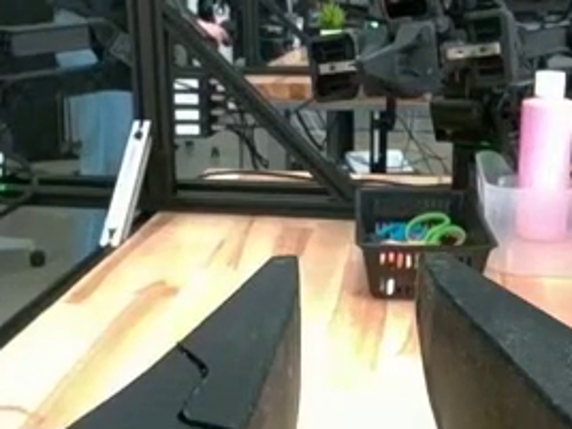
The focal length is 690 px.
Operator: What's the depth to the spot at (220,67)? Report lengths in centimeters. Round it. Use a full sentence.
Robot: The spot at (220,67) has a depth from the camera of 75 centimeters.
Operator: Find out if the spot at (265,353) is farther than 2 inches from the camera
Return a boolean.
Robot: True
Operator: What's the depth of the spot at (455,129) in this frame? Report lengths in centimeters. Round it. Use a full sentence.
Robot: Seen from the camera, the spot at (455,129) lies at a depth of 70 centimeters.
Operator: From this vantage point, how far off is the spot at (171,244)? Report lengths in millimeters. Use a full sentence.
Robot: The spot at (171,244) sits 713 millimeters from the camera.
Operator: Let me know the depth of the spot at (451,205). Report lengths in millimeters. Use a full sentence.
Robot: The z-distance from the camera to the spot at (451,205) is 694 millimeters.
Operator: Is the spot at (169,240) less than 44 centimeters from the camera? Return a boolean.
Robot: False
